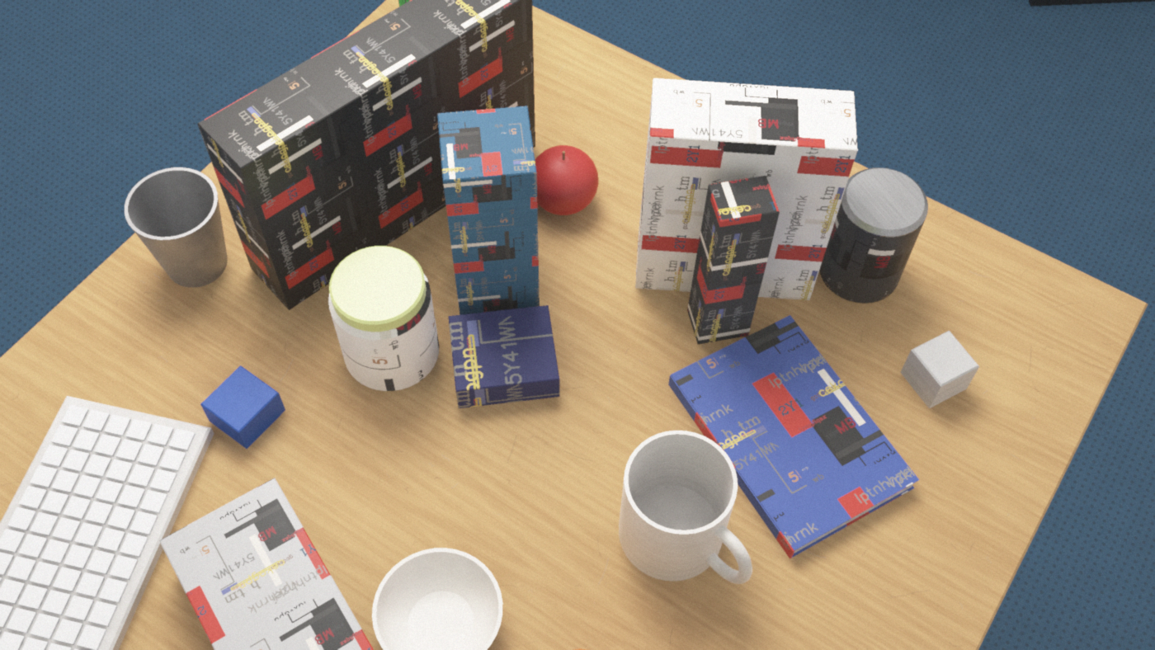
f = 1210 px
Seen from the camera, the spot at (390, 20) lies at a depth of 101 centimeters.
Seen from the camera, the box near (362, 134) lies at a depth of 100 centimeters.
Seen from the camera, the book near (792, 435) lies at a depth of 101 centimeters.
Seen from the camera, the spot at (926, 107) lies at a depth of 225 centimeters.
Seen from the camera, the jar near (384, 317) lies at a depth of 96 centimeters.
